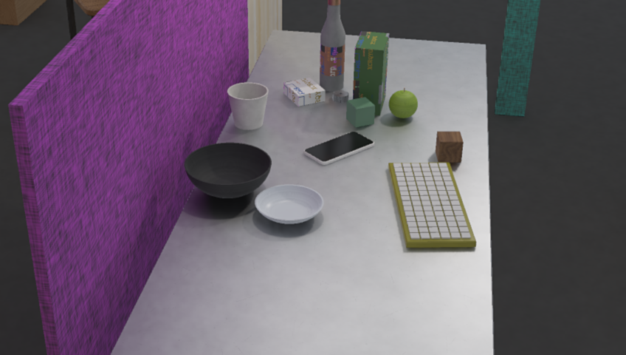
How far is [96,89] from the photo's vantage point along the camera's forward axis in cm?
154.7

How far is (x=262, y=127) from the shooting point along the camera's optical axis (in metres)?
2.185

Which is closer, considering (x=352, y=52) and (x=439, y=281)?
(x=439, y=281)

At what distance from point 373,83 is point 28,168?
105.3cm

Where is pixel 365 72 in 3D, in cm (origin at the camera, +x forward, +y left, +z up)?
(219.9, -11.9, 24.0)

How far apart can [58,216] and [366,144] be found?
84.4cm

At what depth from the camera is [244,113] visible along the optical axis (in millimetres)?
2145

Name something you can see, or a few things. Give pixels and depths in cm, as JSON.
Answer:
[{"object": "bowl", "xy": [289, 203], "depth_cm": 189.3}]

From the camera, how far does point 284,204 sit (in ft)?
6.201

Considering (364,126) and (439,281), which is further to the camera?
(364,126)

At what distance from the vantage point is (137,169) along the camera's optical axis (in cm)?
180.5

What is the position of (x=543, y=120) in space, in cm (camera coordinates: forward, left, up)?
(379.6, -91.0, 22.6)

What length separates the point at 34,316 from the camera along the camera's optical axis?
2.675m

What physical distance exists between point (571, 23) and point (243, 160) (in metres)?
3.164

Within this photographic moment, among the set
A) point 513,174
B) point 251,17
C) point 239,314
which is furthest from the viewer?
point 513,174

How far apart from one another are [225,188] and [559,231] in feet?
5.199

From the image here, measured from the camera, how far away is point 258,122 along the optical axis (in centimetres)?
217.2

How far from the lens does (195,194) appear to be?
1924 millimetres
